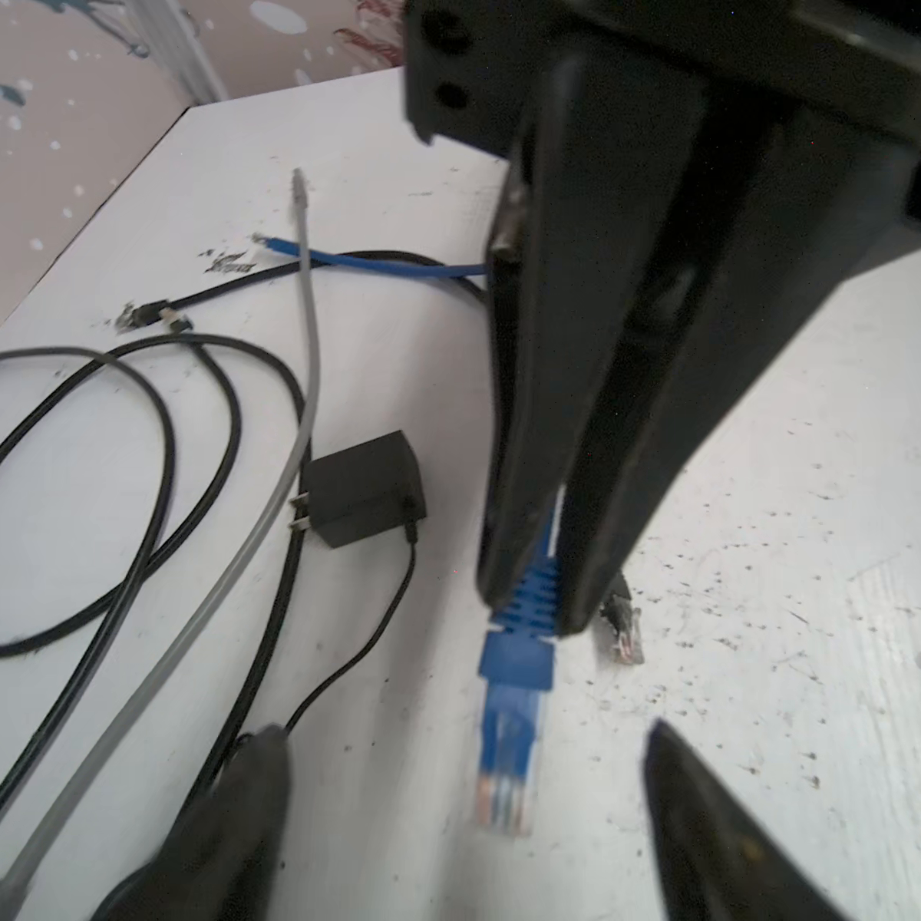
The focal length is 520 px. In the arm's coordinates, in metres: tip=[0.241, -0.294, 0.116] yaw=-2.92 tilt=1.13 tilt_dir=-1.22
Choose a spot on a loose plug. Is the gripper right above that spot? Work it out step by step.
Loose plug: pixel (623, 634)
Going straight down, the gripper lands at: (538, 801)
Offset right in the picture ≈ 0.037 m
Offset up in the picture ≈ 0.047 m
Picture right, in the arm's axes = (cos(yaw), sin(yaw)) = (cos(-2.92), sin(-2.92)) = (-0.976, -0.220)
Picture up, in the arm's axes = (-sin(yaw), cos(yaw)) = (0.220, -0.976)
Move = offset right × picture right + offset up × picture up = 0.037 × (-0.976, -0.220) + 0.047 × (0.220, -0.976) = (-0.026, -0.054) m
New position = tip + move = (0.241, -0.294) + (-0.026, -0.054) = (0.215, -0.348) m
Distance to move = √((-0.026)² + (-0.054)²) = 0.060 m
Lined up (within 0.02 m)? 0.060 ≥ 0.02, so no
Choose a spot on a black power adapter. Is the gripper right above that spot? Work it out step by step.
Black power adapter: pixel (364, 486)
Going straight down, the gripper lands at: (538, 801)
Offset right in the picture ≈ -0.063 m
Offset up in the picture ≈ 0.113 m
Picture right, in the arm's axes = (cos(yaw), sin(yaw)) = (cos(-2.92), sin(-2.92)) = (-0.976, -0.220)
Picture up, in the arm's axes = (-sin(yaw), cos(yaw)) = (0.220, -0.976)
Move = offset right × picture right + offset up × picture up = -0.063 × (-0.976, -0.220) + 0.113 × (0.220, -0.976) = (0.086, -0.096) m
New position = tip + move = (0.241, -0.294) + (0.086, -0.096) = (0.327, -0.390) m
Distance to move = √(0.086² + (-0.096)²) = 0.129 m
Lined up (within 0.02 m)? 0.129 ≥ 0.02, so no
